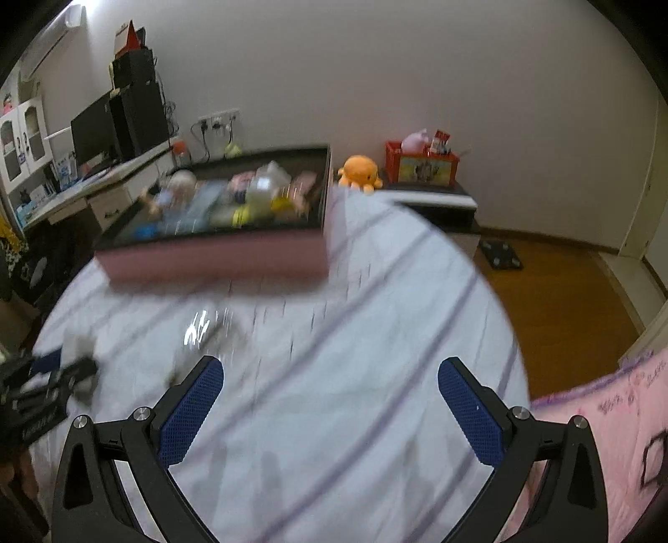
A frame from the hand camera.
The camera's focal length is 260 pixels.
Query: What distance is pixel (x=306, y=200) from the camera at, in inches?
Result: 10.3 inches
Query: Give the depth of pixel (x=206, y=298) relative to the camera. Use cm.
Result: 21.3 centimeters
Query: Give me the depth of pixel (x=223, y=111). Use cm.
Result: 101.1 centimeters
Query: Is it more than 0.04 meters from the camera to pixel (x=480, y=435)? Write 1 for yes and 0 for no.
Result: 1
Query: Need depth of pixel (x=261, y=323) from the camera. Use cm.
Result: 19.0 centimeters
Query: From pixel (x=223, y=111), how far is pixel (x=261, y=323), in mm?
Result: 1328 millimeters
